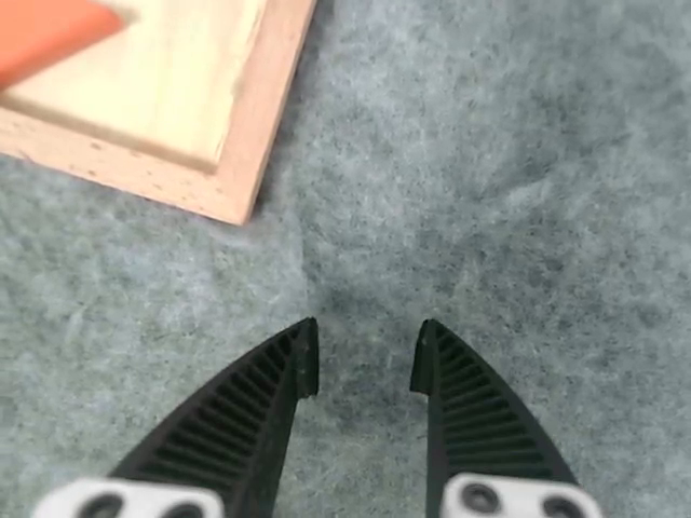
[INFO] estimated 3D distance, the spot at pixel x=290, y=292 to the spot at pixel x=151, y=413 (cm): 4.5
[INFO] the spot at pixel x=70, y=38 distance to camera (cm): 10.4
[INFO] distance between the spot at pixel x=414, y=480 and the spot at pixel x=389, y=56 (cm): 10.9
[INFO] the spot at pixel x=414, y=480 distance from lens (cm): 12.9
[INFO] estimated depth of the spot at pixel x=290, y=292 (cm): 12.2
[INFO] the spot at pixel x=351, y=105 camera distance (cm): 12.2
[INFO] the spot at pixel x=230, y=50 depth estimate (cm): 11.4
